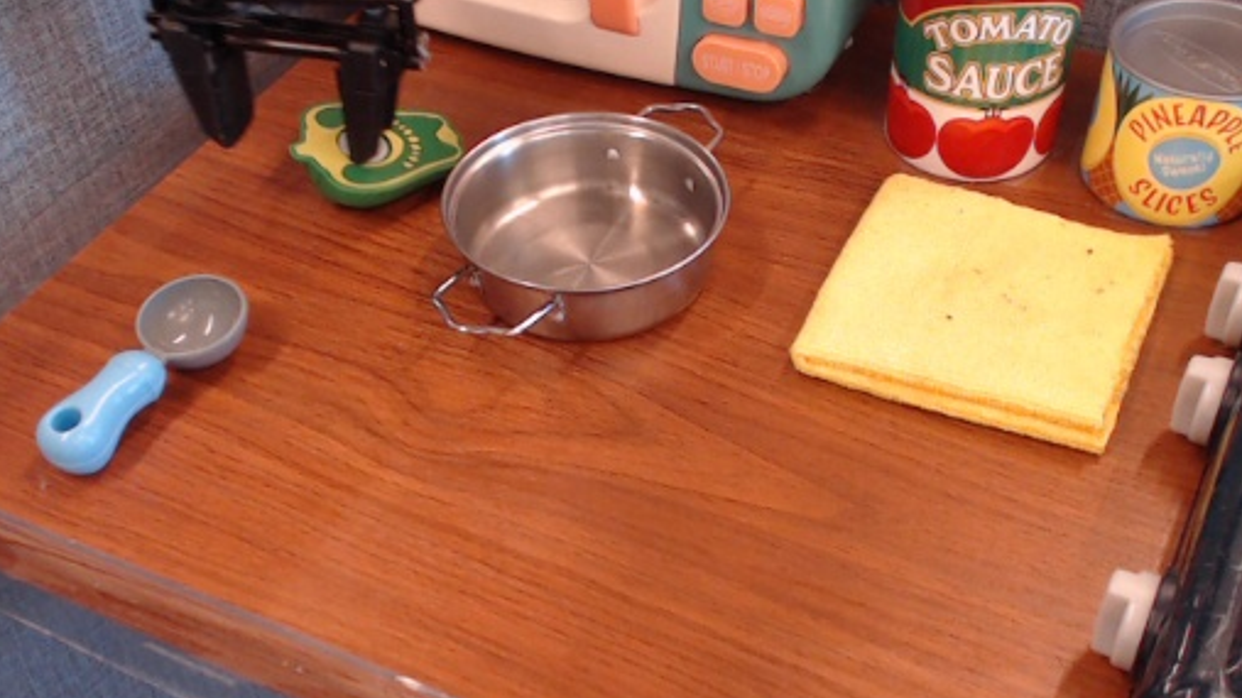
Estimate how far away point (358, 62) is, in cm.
51.4
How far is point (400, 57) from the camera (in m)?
0.520
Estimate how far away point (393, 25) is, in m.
0.524
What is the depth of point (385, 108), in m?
0.553
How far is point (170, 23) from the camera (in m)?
0.521
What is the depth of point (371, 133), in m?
0.534
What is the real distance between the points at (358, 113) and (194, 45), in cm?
6.1
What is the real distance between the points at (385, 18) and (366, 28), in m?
0.009
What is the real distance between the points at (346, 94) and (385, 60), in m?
0.018
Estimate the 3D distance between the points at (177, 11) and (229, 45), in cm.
2.0
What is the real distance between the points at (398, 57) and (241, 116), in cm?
8.0
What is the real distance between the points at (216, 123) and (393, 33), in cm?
7.7
